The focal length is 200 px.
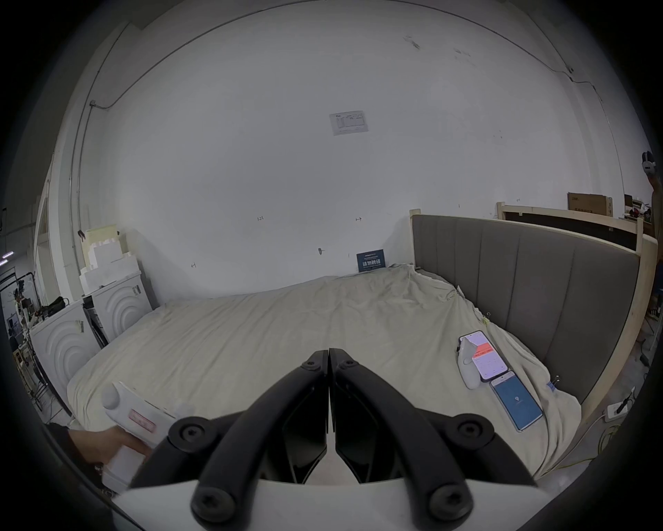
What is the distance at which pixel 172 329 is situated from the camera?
2.615ft

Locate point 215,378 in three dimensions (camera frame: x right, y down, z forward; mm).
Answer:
(-360, 347, 473)

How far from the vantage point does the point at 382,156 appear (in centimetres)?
109.2

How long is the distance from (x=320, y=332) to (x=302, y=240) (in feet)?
2.32

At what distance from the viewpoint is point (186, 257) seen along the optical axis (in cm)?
125.3

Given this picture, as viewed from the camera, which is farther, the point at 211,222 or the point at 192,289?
the point at 192,289

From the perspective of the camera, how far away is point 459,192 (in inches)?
44.74

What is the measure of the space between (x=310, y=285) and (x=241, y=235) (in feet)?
1.89

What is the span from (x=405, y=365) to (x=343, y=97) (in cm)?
146.7

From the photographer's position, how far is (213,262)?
1.26m

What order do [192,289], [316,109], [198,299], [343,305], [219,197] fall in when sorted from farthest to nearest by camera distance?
1. [192,289]
2. [198,299]
3. [219,197]
4. [316,109]
5. [343,305]

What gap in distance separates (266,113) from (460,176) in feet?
4.62

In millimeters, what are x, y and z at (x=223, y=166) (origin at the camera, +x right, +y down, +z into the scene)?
(-734, -678, 1093)

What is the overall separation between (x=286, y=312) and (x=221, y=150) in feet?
3.82

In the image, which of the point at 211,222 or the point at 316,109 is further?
the point at 211,222

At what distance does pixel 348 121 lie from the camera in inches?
40.59

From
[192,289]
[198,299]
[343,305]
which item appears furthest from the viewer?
[192,289]

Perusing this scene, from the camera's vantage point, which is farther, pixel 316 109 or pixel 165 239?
pixel 165 239

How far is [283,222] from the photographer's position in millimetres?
1200

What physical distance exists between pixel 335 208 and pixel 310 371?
3.845ft

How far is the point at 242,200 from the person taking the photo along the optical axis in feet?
3.80

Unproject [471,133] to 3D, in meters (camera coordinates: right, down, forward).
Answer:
(1.052, -0.997, 1.009)

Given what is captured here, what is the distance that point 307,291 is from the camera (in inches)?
42.51
